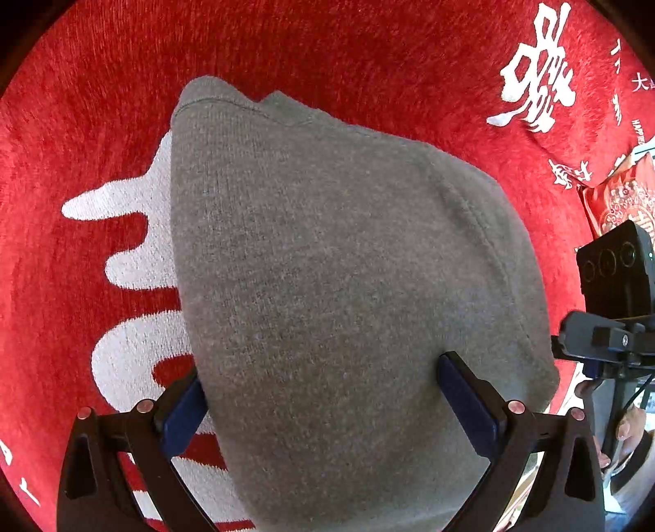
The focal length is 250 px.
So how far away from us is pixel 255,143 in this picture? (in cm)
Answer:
9.3 centimetres.
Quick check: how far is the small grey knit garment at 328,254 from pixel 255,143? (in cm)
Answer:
5.8 centimetres.
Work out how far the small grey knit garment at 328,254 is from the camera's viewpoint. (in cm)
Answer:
9.1 centimetres.
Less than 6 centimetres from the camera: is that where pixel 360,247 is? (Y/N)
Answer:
N.
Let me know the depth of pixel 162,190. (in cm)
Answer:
11.1 centimetres.
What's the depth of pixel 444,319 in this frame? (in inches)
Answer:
4.1 inches.
